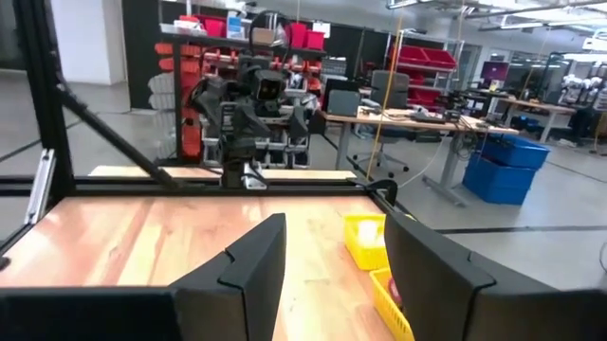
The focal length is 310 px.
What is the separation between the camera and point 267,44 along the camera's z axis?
211.6 cm

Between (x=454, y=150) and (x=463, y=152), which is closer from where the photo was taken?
(x=454, y=150)

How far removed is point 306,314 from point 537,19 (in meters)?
6.358

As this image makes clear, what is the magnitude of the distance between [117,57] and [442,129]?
4.435 meters

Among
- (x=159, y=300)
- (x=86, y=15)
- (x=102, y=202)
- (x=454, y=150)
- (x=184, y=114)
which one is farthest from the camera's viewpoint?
(x=86, y=15)

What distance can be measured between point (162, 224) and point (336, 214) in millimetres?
380

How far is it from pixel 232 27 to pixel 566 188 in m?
4.219

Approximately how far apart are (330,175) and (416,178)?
8.992 feet

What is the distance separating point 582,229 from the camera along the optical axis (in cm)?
272.9

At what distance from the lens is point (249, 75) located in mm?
584

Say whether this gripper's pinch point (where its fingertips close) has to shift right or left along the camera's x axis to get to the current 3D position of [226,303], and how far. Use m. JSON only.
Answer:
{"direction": "left", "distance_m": 0.023}

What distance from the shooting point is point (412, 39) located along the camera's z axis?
477.3 centimetres

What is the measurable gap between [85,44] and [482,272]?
554.7cm

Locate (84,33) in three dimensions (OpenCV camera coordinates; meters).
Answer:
(-3.056, -1.923, 4.249)

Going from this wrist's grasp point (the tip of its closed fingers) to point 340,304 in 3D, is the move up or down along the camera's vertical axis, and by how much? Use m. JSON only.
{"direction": "down", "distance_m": 0.187}

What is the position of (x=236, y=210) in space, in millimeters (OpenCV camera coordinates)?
(-154, 89, 702)

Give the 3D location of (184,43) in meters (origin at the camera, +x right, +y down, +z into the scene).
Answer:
(-0.911, -0.977, 2.326)

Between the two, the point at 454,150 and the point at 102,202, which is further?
the point at 454,150

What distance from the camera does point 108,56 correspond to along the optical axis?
4.376 metres

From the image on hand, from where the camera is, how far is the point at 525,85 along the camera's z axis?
4913 mm

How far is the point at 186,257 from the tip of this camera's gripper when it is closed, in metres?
0.492

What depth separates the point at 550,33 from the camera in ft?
16.092

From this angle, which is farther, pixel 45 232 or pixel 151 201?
pixel 151 201

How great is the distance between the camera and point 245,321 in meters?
0.060

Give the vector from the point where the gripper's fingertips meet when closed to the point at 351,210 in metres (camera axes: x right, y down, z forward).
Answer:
(0.106, 0.079, 0.658)

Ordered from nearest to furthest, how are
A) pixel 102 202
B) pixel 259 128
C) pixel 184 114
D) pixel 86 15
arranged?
1. pixel 259 128
2. pixel 102 202
3. pixel 184 114
4. pixel 86 15

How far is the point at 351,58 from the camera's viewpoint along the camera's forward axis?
15.046 feet
